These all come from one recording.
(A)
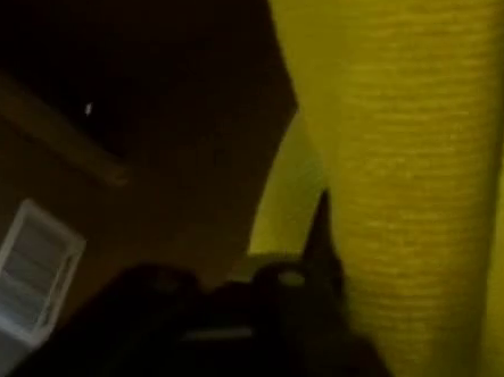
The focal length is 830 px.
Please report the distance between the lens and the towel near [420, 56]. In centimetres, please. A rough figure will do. 11 cm.
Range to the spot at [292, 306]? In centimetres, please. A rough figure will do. 12 cm.
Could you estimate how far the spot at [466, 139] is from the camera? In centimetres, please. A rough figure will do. 11 cm.
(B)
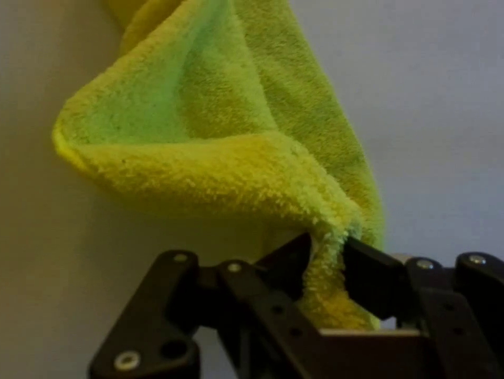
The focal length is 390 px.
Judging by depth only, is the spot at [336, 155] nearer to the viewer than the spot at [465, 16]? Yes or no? Yes.
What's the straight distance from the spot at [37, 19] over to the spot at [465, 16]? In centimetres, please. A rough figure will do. 32 cm.
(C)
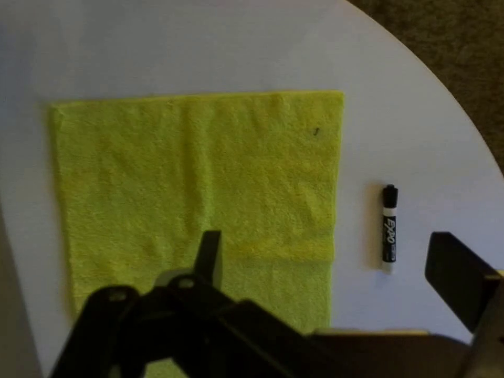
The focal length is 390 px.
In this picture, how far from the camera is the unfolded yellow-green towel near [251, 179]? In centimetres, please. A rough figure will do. 45 cm.
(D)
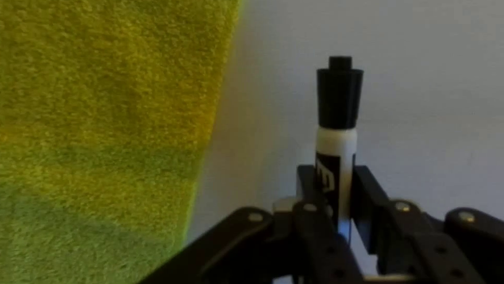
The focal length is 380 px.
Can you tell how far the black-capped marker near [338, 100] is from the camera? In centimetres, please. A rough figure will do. 14 cm.
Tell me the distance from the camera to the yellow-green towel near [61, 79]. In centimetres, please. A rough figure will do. 18 cm.
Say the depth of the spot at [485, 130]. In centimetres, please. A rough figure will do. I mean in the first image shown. 11 cm.
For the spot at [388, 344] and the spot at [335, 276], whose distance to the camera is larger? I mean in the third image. The spot at [335, 276].
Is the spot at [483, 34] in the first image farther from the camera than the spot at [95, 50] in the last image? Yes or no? No.
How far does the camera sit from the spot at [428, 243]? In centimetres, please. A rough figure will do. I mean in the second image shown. 31 cm.
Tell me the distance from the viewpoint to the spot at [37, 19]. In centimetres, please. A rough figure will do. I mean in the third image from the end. 25 cm.
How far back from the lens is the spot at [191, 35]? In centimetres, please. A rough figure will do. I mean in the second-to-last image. 40 cm.
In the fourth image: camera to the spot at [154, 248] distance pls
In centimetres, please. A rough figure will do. 20 cm.
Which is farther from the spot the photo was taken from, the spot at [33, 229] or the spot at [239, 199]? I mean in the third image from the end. The spot at [33, 229].
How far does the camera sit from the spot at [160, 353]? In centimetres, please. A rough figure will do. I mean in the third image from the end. 9 cm.
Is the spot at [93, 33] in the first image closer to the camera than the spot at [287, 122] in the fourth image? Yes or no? No.
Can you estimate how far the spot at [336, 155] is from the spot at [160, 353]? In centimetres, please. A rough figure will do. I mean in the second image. 19 cm.
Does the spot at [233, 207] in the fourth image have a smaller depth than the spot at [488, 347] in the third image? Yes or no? No.
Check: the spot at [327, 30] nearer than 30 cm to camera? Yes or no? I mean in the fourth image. Yes.
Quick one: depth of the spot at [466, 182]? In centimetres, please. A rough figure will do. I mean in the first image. 11 cm.
